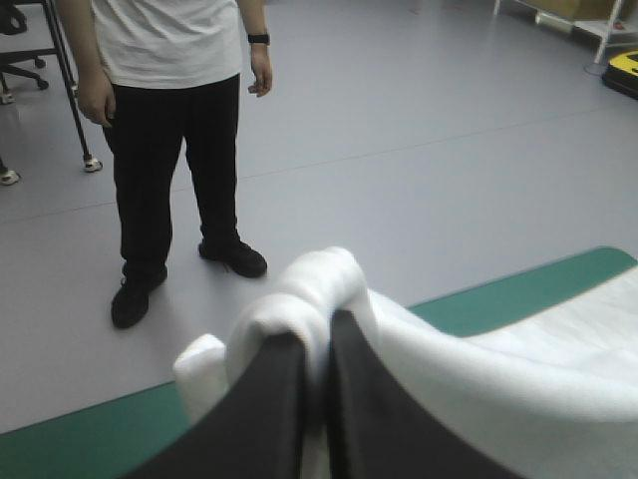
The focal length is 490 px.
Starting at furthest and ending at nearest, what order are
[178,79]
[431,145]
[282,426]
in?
[431,145], [178,79], [282,426]

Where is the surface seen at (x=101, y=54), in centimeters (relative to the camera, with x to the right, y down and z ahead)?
(-49.3, -37.1, 114.6)

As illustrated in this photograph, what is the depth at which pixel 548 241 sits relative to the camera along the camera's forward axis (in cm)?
201.7

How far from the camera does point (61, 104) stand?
3.030 meters

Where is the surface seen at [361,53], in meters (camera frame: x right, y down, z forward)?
(0.357, -1.253, 3.831)

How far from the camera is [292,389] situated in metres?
0.082

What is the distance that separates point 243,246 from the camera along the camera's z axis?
1.859m

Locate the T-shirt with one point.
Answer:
[498,383]

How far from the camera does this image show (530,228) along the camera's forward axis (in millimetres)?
2086

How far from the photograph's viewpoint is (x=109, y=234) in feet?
6.671

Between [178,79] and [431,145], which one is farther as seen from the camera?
[431,145]

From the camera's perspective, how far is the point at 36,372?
149.4cm

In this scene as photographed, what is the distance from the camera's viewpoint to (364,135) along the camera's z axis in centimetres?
274.0

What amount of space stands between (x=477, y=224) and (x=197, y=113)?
4.201 feet

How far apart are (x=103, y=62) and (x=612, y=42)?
12.867ft

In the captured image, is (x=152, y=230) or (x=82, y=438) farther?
(x=152, y=230)

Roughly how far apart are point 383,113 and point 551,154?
37.52 inches

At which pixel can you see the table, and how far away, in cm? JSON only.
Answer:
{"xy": [519, 293], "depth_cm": 70.3}

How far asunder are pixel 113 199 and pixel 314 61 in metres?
2.004
